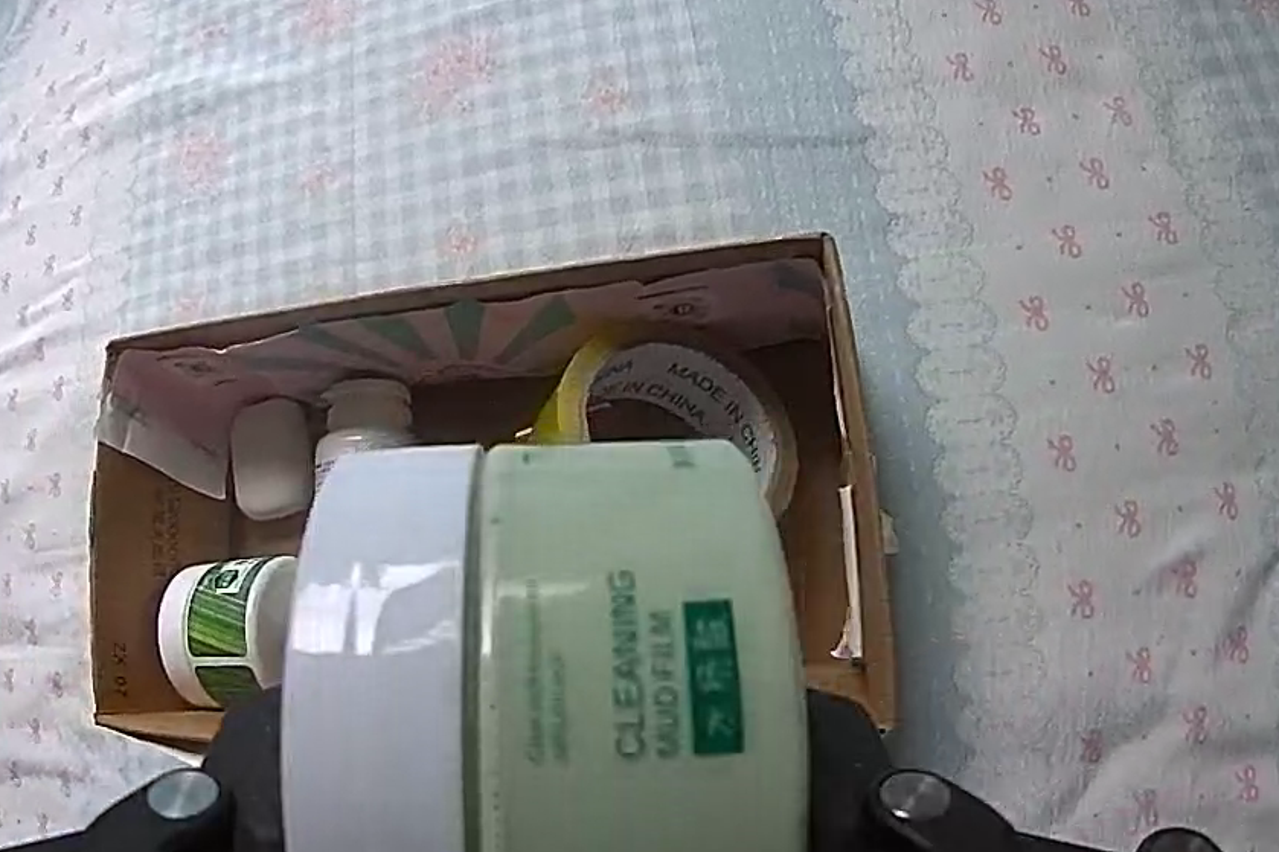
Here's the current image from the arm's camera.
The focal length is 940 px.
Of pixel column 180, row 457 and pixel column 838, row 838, pixel column 838, row 838 is higher.
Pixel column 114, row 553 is 9 cm above the bed.
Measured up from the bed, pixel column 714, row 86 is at 0 cm.
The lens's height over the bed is 39 cm.
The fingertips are 26 cm off the bed.
